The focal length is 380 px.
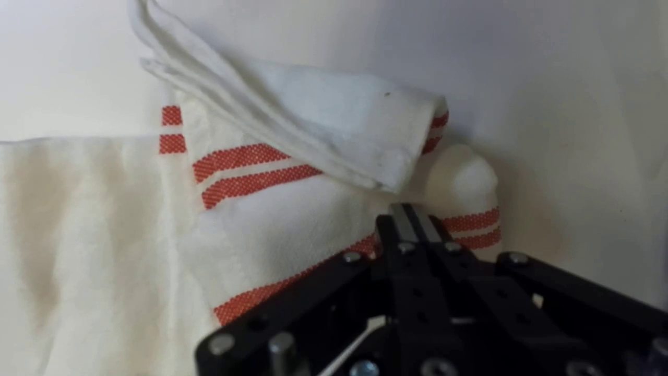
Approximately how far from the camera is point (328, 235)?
0.567 ft

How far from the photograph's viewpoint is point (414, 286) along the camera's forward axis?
100 millimetres

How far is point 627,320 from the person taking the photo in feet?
0.32

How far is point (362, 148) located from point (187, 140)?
8.8cm

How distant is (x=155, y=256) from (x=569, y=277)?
0.600ft

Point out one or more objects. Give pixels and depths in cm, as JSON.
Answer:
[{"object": "towel", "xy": [282, 225], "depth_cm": 17.0}]

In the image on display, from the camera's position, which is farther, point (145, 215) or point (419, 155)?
point (145, 215)

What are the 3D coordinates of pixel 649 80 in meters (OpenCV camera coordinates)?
(0.171, -0.059, 0.207)

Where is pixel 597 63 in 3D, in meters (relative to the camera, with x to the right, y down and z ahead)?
(0.140, -0.067, 0.204)

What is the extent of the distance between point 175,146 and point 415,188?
11.9 centimetres

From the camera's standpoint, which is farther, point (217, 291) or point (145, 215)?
point (145, 215)

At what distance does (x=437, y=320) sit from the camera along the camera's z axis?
0.09 metres

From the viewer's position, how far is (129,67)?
19.0 cm

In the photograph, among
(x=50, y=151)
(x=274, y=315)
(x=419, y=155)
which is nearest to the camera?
(x=274, y=315)

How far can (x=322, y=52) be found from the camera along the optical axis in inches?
7.66

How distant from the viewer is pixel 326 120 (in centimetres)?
17.2

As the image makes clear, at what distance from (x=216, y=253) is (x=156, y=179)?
0.06m

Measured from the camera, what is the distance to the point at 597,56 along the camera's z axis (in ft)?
0.67
